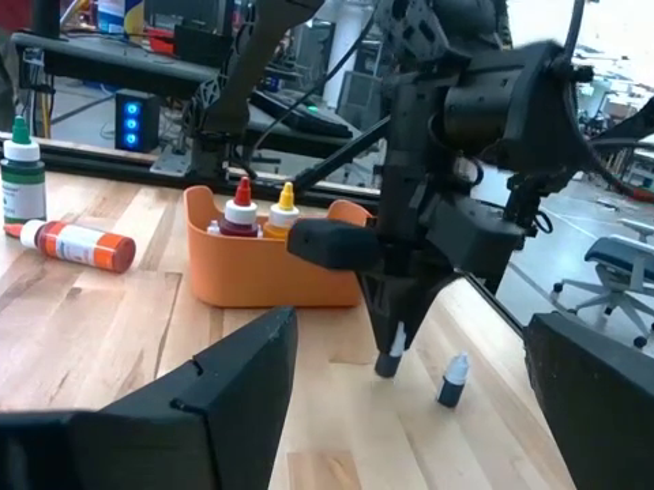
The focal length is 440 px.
How far is it, along the gripper's heading, from the fingertips to the small food coloring bottle at (237, 223)? I need it in m. Tell me briefly.
Estimated 0.321 m.
How far is it, along the gripper's heading, from the fingertips to the yellow bottle at (282, 211)? I need it in m. Tell me briefly.
Estimated 0.333 m.
How far is it, along the gripper's heading, from the fingertips to the orange-labelled bottle at (70, 242)? I need it in m. Tell me briefly.
Estimated 0.305 m.
Is the orange-labelled bottle at (70, 242) left or right of the gripper, and by how much? I need it in m. Tell me briefly.
It comes to 0.310 m to the left.
left shift needed to align gripper with the yellow bottle at (282, 211)? Reply YES or NO.
YES.
does the tool need to go right to center on the small food coloring bottle at (237, 223)
Reply YES or NO.
NO.
